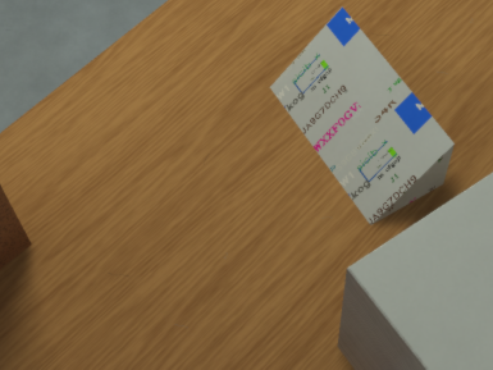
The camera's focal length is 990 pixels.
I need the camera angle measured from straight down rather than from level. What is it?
Around 29 degrees.
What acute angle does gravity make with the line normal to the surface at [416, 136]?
Around 42 degrees.
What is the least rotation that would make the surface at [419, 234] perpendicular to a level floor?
Around 90 degrees.
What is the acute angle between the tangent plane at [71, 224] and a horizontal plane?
Around 0 degrees.
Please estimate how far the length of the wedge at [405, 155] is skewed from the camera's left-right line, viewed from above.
Around 60 degrees.
